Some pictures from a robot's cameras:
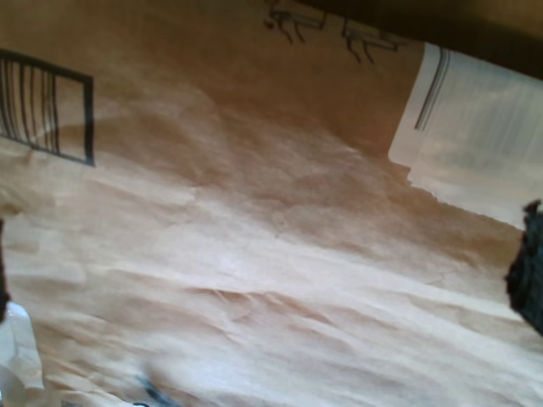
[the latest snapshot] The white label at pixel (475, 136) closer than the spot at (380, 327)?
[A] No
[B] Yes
[B]
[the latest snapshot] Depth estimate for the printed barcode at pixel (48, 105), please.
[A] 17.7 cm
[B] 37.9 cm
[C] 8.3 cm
[A]
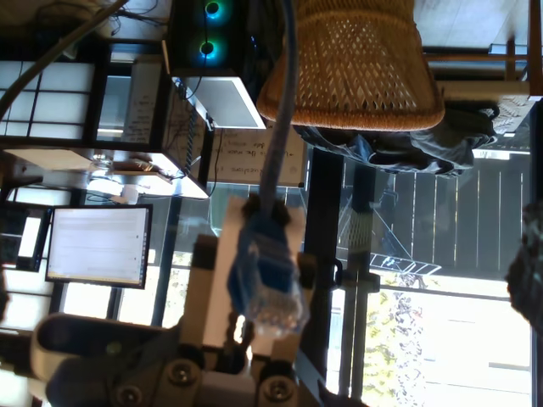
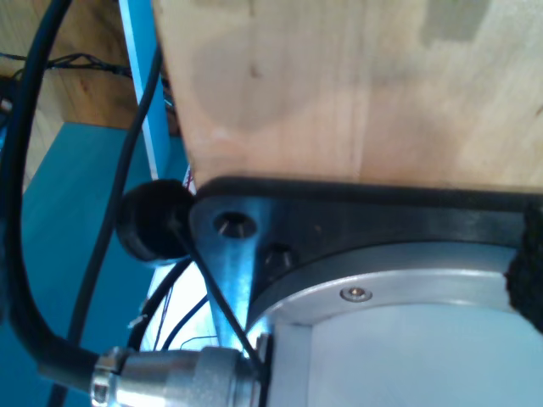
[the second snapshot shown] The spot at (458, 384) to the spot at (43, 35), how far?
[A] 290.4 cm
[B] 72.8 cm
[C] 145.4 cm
[A]
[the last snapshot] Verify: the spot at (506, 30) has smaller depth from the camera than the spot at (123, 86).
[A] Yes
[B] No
[A]
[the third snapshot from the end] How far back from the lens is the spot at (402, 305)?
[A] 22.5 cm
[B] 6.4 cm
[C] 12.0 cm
[A]
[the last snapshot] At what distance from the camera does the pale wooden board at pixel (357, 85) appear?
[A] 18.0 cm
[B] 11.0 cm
[B]
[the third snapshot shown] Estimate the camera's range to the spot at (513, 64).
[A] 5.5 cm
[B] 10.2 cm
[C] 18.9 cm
[B]
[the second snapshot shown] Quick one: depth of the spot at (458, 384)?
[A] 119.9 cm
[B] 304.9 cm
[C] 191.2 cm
[B]
